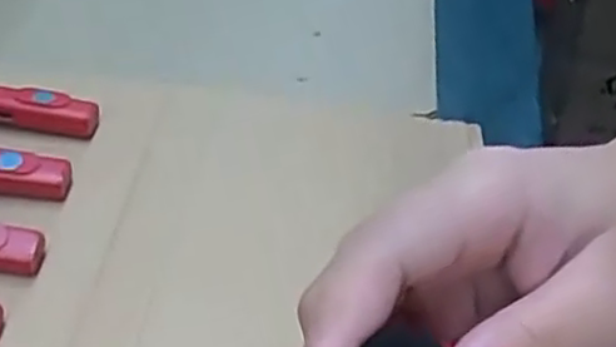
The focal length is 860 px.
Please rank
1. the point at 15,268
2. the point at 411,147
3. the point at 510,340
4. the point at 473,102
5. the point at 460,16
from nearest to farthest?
the point at 510,340
the point at 15,268
the point at 411,147
the point at 473,102
the point at 460,16

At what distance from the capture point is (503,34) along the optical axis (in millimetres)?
561

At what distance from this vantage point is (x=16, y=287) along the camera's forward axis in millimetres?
316

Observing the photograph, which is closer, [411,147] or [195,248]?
[195,248]

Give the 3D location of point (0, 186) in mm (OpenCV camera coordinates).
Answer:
(-121, 5, 341)

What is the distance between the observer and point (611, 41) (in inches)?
45.26

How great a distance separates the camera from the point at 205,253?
33.9 centimetres

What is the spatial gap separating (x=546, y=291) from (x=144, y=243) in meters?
0.18

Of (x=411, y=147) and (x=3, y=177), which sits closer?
(x=3, y=177)

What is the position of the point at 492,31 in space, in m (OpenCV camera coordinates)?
(0.123, -0.094, 0.566)

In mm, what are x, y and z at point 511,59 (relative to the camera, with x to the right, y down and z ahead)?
(129, -72, 538)

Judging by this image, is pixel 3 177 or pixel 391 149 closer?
pixel 3 177

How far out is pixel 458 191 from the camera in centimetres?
20.9

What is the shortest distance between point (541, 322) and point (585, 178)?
4.2 centimetres

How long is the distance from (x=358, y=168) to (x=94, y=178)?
0.379ft

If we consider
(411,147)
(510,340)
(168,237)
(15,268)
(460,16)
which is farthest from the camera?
(460,16)

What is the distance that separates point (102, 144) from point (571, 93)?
0.96 metres

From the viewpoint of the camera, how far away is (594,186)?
8.52 inches

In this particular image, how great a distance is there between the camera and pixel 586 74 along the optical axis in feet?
3.88

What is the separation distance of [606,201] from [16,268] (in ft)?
0.68

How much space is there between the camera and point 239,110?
407 mm

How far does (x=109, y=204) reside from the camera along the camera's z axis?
354mm

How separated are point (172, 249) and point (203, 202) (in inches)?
1.16
